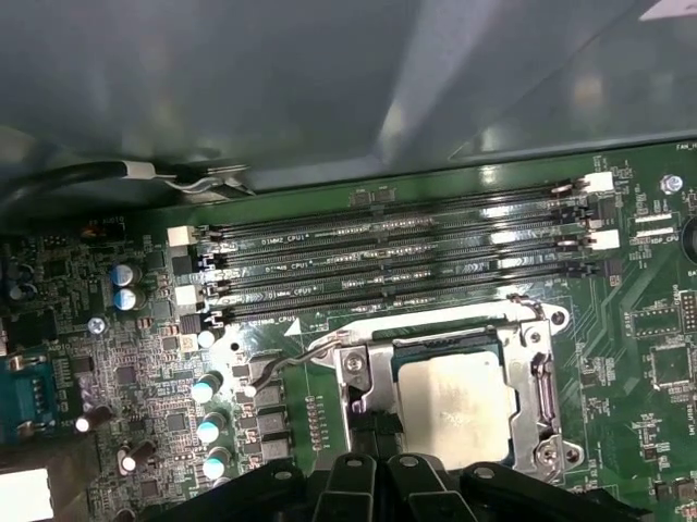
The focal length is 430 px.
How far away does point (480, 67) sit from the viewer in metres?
0.08

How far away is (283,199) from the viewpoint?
6.51 inches

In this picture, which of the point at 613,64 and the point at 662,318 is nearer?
the point at 613,64

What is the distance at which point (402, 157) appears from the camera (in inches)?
5.81

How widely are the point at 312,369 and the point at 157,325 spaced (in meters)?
0.06

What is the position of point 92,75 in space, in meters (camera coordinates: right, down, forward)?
(-0.041, -0.031, 0.069)

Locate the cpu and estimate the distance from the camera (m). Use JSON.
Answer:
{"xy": [457, 409], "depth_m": 0.163}

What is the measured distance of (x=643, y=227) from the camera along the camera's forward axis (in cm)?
17.2

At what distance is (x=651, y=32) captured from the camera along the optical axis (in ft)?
0.23

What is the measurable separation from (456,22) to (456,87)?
2.5 centimetres

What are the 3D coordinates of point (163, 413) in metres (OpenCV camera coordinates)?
(-0.072, 0.058, 0.167)

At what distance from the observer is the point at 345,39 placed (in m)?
0.07

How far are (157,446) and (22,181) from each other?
4.39 inches

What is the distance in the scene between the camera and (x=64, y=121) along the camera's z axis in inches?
3.34

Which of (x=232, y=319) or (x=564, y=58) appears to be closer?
(x=564, y=58)

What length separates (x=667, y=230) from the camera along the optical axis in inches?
6.78

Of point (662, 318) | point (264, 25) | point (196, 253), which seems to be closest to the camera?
point (264, 25)

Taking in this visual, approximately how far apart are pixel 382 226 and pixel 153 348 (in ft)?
0.33
